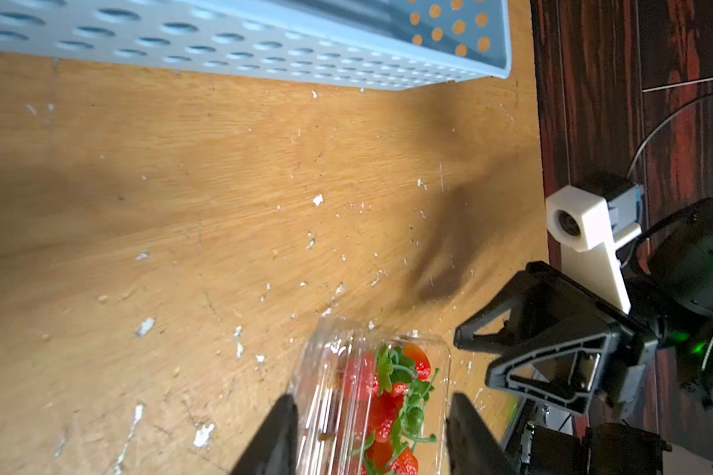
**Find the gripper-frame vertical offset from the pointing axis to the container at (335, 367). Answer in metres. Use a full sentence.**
The TCP, moving up or down in the end effector's frame to center on the container at (335, 367), needs to go 0.106 m down.

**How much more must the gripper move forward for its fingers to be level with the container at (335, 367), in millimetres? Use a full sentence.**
The approach depth from the fingertips to the container at (335, 367) is about 100 mm.

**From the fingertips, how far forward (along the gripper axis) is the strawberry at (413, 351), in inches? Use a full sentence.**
Ignoring sideways offset, the strawberry at (413, 351) is ahead of the fingertips along the tool axis by 5.2 in.

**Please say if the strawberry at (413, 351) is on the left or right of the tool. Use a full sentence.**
Relative to the end effector, the strawberry at (413, 351) falls on the right.

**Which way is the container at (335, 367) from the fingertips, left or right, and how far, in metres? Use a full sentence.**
Centering the tool tip on the container at (335, 367) calls for a sideways translation of 0.015 m to the left.

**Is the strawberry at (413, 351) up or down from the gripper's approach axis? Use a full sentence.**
For pointing at the strawberry at (413, 351), the required vertical shift in the gripper's own frame is down.

